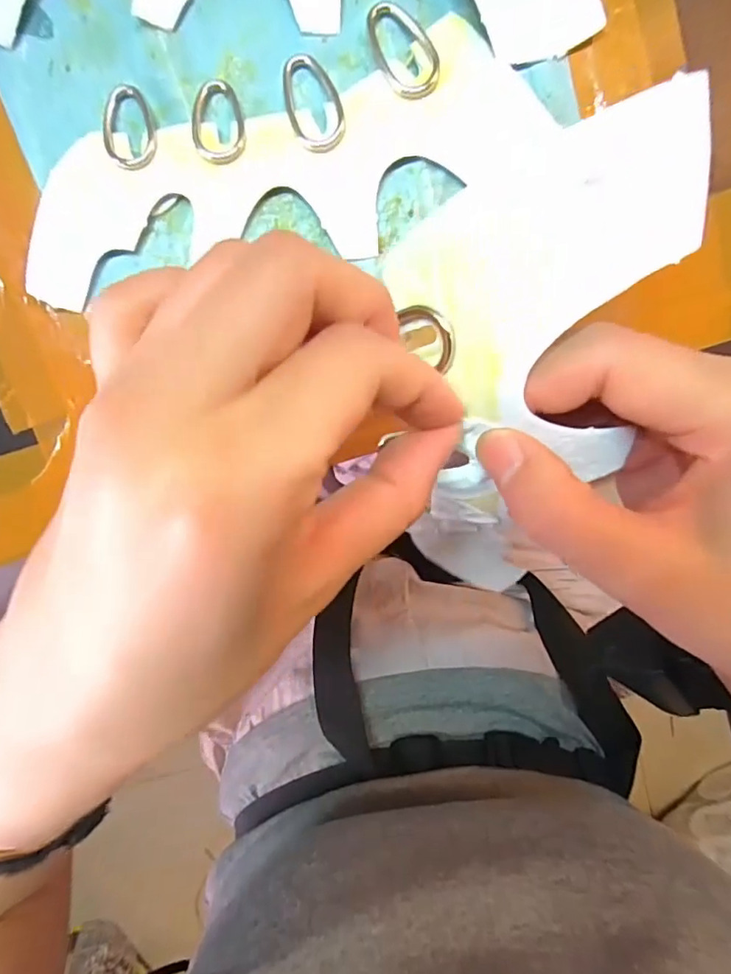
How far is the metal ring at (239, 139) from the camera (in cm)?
19.5
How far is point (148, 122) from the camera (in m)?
0.20
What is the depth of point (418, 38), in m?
0.19
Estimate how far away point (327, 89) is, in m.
0.19
